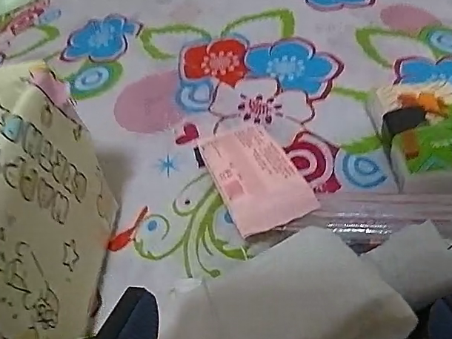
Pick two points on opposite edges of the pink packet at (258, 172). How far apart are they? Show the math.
Real size: about 4.0 cm
Opposite edges: (219, 193), (288, 157)
Size in pixels = sqrt((288 - 219)^2 + (193 - 157)^2) = 78 px
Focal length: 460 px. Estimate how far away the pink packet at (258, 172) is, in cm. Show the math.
Distance from the camera = focal length * real size / size in pixels = 460 * 4.0 / 78 = 23.6 cm
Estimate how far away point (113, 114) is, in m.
0.29
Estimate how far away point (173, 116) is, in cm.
28.4
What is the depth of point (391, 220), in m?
0.20
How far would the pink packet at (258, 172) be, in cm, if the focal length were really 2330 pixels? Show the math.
Distance from the camera = focal length * real size / size in pixels = 2330 * 4.0 / 78 = 119.5 cm
